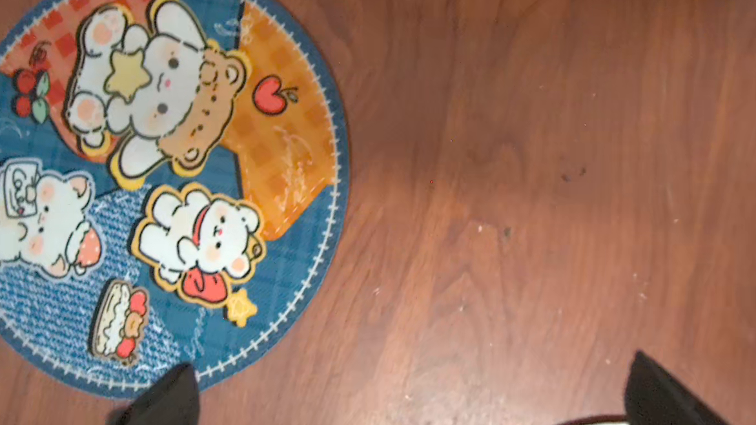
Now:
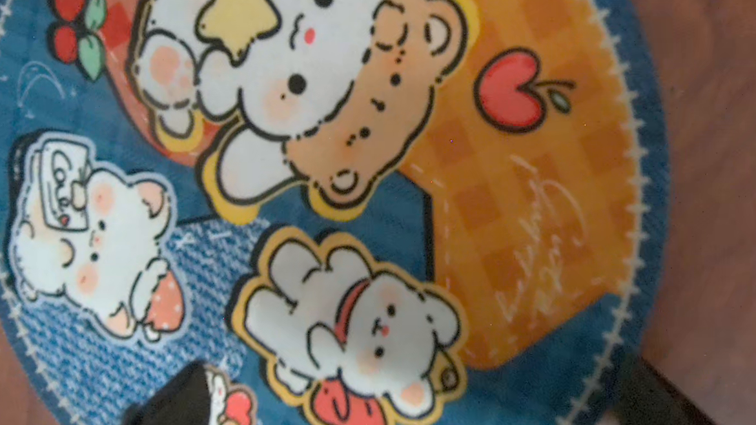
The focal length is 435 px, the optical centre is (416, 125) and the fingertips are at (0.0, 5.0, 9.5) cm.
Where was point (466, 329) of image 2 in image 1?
[263, 219]
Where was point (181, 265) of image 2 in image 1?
[98, 222]
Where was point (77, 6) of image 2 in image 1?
[31, 84]
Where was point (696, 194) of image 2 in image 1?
[357, 126]
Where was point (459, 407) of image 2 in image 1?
[264, 264]
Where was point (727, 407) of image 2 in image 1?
[391, 226]
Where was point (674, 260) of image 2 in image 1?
[353, 161]
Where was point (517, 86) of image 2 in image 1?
[272, 93]
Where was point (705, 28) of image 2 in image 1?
[348, 51]
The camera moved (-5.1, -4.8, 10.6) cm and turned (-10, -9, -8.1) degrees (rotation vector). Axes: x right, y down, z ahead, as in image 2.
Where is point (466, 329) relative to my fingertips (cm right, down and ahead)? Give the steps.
In image 1: (263, 219)
Lens distortion: small
Corrected for the turn = (263, 219) rotated by (10, 9, 8.1) degrees = (333, 123)
Parallax in y = 123 - 329 = -206 px
Pixels from centre = 123 - 125 = -2 px
Depth = (focal length × move down - pixels from centre × move ahead) / parallax = (435 × (-4.8) - (-2) × 10.6) / (-206) = (-2088 - (-21.2)) / (-206) = -2066.8 / (-206) = 10.0 cm
Right of the camera ≈ 1.2 cm
Down from the camera ≈ 4.4 cm
Offset = (right, down, depth) - fingertips = (1.2, 4.4, 10.0) - (0.0, 5.0, 9.5) = (1.2, -0.6, 0.5) cm
Between the fingers? maybe
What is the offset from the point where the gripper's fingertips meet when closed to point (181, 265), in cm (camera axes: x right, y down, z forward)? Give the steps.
In image 1: (98, 222)
Lens distortion: small
Corrected for the turn = (98, 222) rotated by (10, 9, 8.1) degrees = (192, 103)
Parallax in y = 103 - 265 = -162 px
Pixels from centre = 103 - 125 = -22 px
Depth = (focal length × move down - pixels from centre × move ahead) / parallax = (435 × (-4.8) - (-22) × 10.6) / (-162) = (-2088 - (-233.2)) / (-162) = -1854.8 / (-162) = 11.4 cm
Right of the camera ≈ -6.1 cm
Down from the camera ≈ 3.5 cm
Offset = (right, down, depth) - fingertips = (-6.1, 3.5, 11.4) - (0.0, 5.0, 9.5) = (-6.1, -1.5, 1.9) cm
Between the fingers? no
